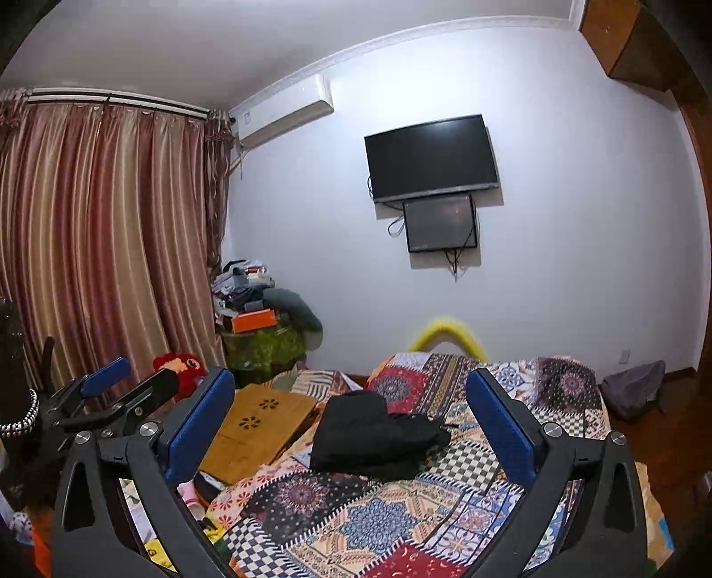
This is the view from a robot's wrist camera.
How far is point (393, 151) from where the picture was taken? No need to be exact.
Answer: ~141 cm.
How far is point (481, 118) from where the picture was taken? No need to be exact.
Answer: ~114 cm.
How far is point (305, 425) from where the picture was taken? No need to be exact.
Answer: ~89 cm.
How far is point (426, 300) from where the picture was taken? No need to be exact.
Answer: ~157 cm.
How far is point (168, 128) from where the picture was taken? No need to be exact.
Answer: ~154 cm.
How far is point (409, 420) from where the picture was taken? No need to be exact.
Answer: ~57 cm.
